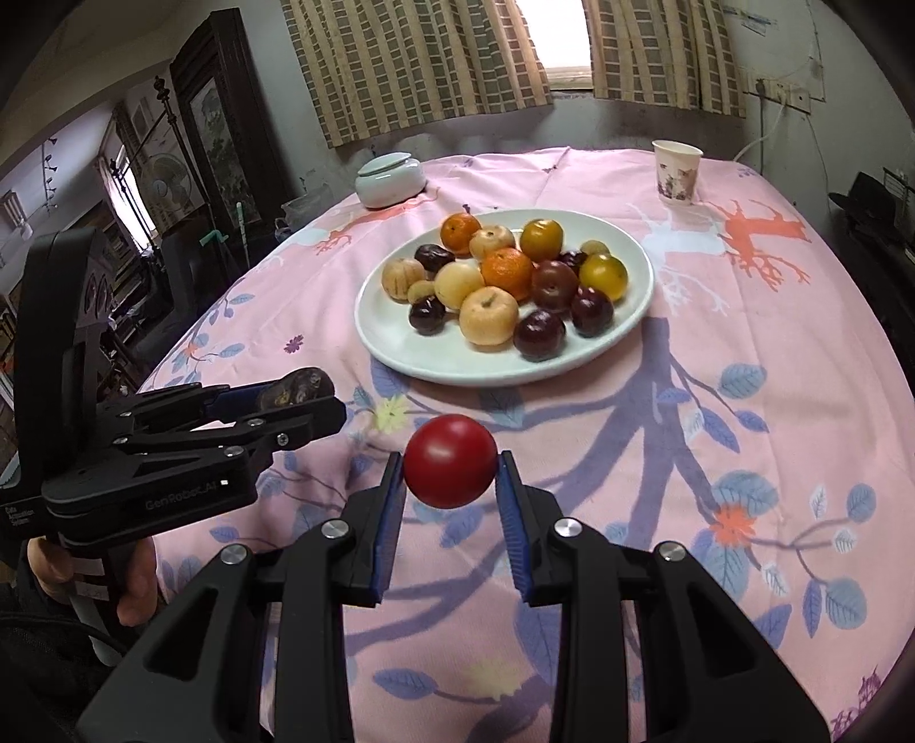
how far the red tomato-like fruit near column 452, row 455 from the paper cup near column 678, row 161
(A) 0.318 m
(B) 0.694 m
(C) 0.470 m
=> C
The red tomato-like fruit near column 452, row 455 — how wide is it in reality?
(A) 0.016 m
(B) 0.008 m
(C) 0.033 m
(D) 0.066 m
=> C
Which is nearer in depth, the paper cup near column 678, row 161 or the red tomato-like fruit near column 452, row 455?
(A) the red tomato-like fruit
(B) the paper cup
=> A
